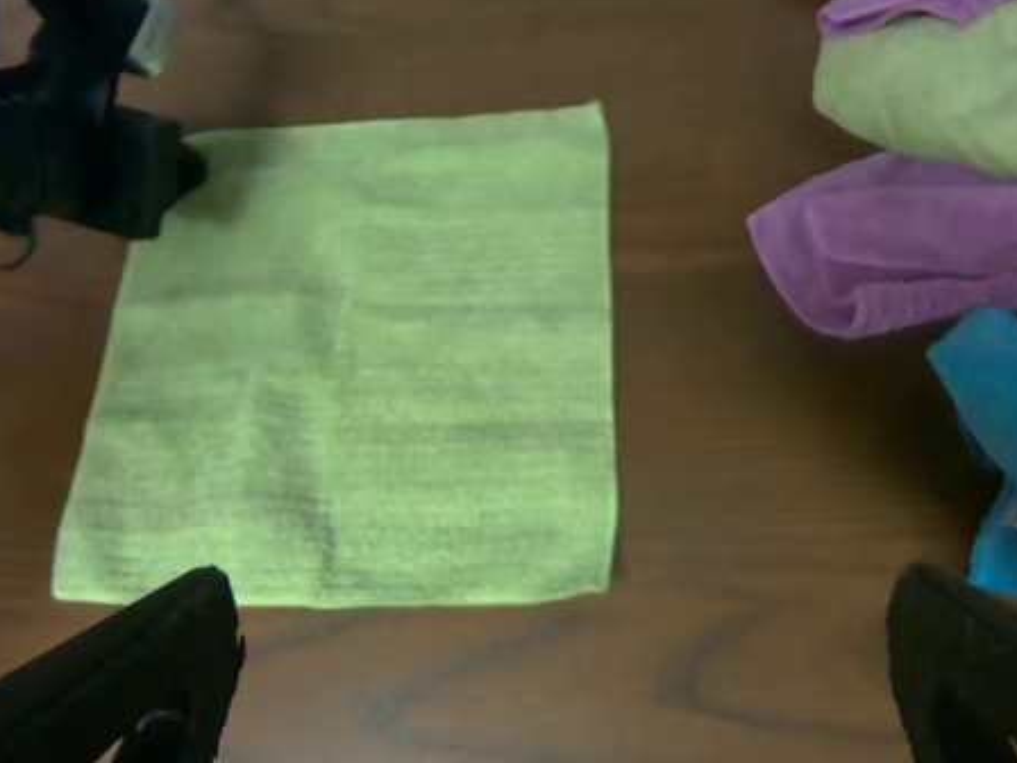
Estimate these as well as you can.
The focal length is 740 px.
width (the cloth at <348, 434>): 29.9 cm
